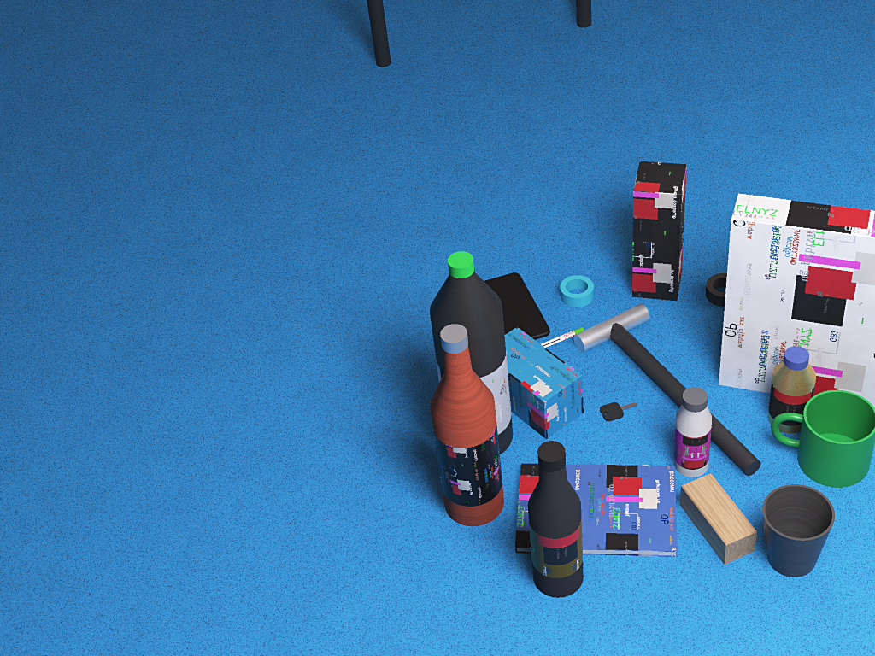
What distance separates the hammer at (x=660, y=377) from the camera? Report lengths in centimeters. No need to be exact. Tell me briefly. 178 centimeters.
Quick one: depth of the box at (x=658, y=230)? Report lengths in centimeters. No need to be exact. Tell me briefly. 183 centimeters.
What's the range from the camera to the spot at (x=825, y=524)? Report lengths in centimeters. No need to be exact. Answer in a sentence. The depth is 154 centimeters.
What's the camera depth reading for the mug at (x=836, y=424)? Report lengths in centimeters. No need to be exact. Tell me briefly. Maybe 169 centimeters.
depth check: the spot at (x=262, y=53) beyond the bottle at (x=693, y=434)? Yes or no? yes
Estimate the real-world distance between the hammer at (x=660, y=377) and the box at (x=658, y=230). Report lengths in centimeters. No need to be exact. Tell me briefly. Roughly 21 centimeters.
